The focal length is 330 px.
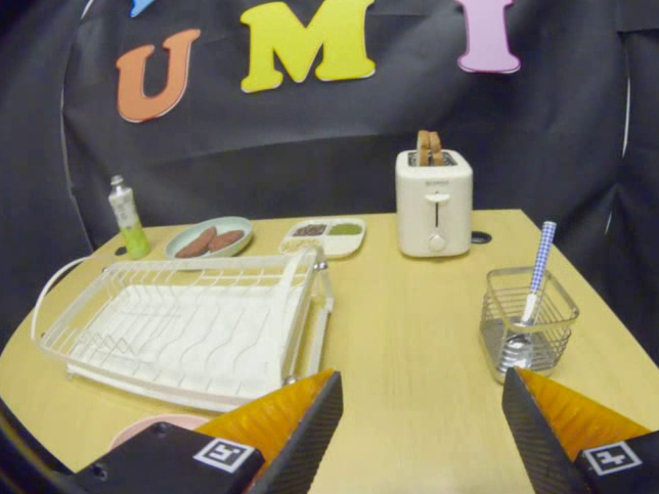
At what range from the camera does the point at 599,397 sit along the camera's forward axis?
0.21 meters

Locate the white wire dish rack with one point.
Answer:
(191, 332)

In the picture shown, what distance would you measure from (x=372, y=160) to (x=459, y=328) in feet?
1.87

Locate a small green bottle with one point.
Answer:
(125, 222)

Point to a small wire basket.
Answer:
[528, 332]

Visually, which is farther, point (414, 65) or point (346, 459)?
point (414, 65)

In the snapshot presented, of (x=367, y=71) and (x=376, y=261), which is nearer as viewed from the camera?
(x=376, y=261)

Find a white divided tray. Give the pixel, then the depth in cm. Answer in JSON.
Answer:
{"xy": [323, 233], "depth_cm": 67.9}

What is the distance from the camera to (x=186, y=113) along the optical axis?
0.80 m

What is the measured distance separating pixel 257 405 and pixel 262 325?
31.3 cm

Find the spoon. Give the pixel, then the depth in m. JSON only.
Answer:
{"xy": [536, 285], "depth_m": 0.270}

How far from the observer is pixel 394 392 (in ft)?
0.99

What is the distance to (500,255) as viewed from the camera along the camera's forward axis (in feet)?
1.70

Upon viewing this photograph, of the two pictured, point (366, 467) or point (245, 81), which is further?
point (245, 81)

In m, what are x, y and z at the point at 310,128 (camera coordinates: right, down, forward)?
(-0.064, -0.339, 0.790)

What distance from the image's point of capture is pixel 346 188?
0.85 m

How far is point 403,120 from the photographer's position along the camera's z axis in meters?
0.75

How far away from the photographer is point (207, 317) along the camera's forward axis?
0.43 meters

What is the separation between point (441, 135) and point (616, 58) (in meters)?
0.63

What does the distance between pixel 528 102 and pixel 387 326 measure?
0.75m

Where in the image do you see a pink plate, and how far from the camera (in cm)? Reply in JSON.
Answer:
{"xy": [186, 422], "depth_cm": 24.5}

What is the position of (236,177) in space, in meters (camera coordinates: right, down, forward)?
(-0.267, -0.213, 0.874)

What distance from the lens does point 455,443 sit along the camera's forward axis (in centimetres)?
22.7
